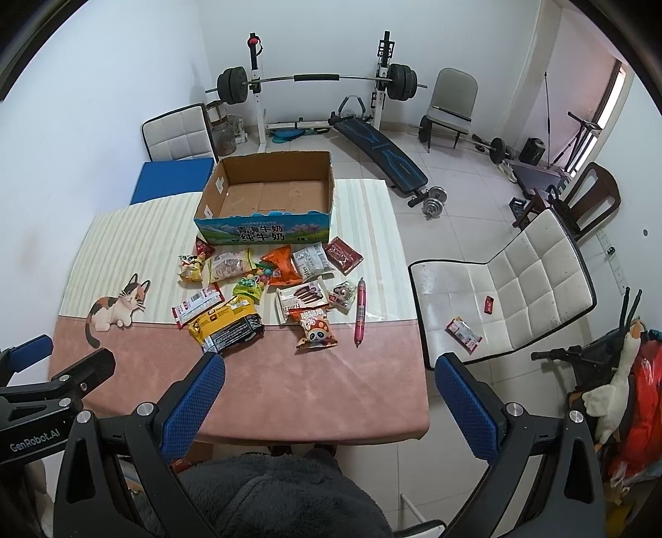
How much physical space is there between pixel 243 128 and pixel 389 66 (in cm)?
137.6

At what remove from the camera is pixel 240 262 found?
54.7cm

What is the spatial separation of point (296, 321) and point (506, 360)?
1.24 m

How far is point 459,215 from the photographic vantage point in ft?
5.27

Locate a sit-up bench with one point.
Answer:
(382,155)

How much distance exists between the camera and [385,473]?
86.9 centimetres

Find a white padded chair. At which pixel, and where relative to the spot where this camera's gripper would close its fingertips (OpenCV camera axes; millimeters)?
(513, 298), offset (682, 36, 643)

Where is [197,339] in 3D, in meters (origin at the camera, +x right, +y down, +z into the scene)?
(-0.289, 0.132, 0.492)

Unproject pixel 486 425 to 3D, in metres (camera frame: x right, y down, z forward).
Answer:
(0.056, 0.052, 0.067)

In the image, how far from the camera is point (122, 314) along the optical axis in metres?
0.51

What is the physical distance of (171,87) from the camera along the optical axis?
3.356 ft

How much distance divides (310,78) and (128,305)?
5.816ft

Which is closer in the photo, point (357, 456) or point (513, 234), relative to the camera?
point (357, 456)

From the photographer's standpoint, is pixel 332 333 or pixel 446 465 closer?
pixel 332 333

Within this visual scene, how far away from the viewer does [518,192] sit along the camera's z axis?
181.1 centimetres

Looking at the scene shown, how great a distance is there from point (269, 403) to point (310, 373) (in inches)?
3.99

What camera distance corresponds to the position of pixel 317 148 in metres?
1.95

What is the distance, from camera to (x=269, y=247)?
1.993 ft

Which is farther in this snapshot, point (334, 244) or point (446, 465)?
point (446, 465)
